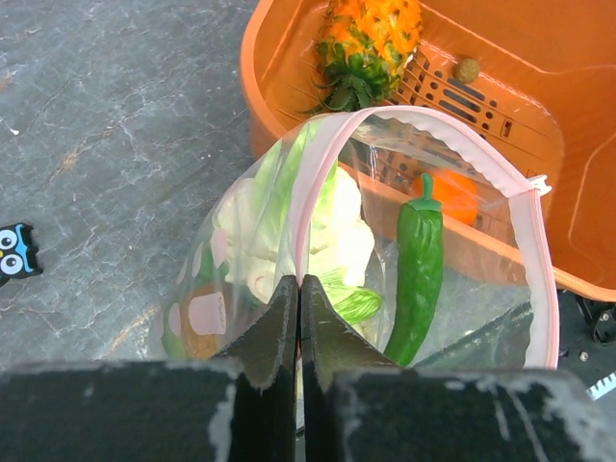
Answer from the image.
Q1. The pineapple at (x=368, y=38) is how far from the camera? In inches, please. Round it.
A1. 15 in

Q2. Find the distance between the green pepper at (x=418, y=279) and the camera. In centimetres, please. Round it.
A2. 25 cm

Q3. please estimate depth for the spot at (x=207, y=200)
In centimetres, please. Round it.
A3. 43 cm

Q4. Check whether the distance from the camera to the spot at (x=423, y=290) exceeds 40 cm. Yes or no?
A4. No

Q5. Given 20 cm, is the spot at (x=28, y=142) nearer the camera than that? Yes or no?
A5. No

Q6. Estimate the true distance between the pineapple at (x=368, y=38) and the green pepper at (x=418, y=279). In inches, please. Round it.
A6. 9 in

